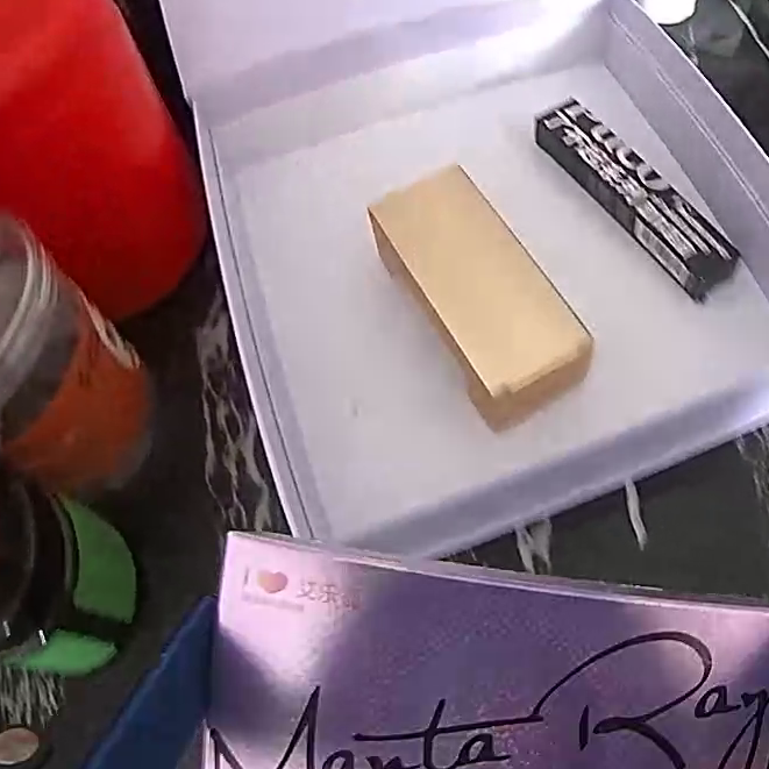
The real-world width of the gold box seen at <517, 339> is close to 4.6 centimeters.
